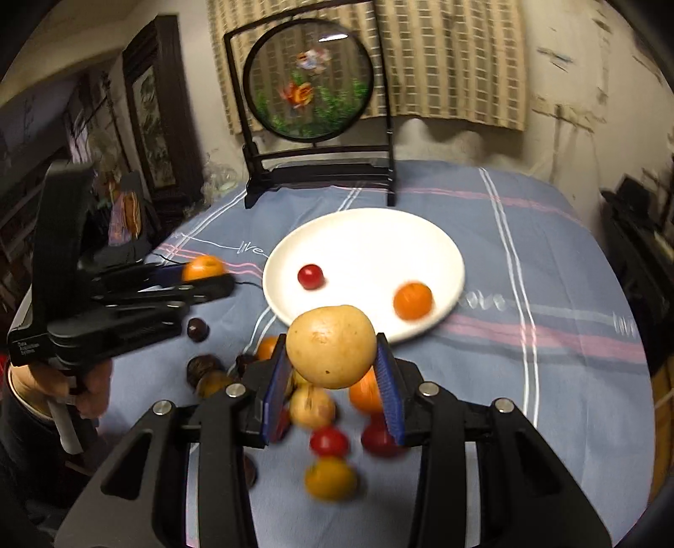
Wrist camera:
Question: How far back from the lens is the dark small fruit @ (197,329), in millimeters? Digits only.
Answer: 291

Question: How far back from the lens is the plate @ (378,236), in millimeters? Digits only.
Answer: 392

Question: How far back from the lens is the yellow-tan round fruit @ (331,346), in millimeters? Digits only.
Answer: 93

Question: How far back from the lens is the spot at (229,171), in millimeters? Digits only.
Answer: 1442

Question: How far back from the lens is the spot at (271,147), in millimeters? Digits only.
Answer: 1271

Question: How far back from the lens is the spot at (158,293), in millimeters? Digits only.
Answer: 126

